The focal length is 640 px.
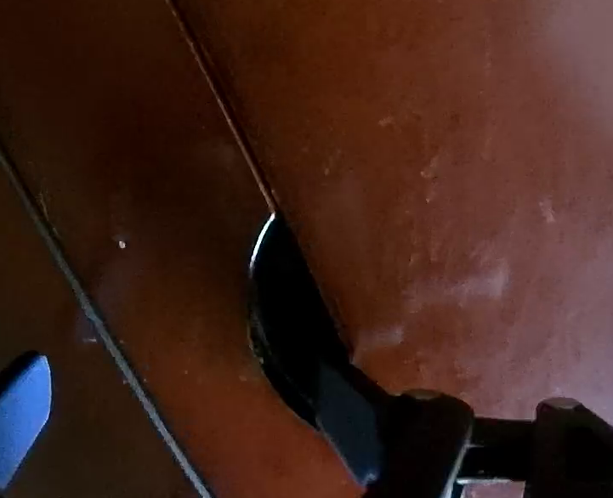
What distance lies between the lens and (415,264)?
0.522 ft

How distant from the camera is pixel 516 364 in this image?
0.538 feet

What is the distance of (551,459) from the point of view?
8.8cm

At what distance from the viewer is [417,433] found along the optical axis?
9.8cm

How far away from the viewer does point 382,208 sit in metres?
0.15
